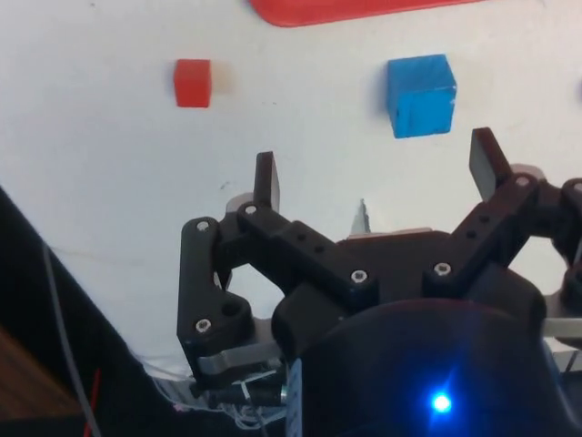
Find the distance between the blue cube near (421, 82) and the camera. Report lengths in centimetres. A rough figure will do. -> 46 cm
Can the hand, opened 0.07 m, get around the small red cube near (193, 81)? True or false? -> True
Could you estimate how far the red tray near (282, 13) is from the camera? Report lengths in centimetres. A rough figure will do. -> 43 cm
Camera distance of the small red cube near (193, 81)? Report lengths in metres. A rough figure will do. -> 0.46 m
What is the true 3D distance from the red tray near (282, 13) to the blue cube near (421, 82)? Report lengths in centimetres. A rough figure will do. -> 13 cm
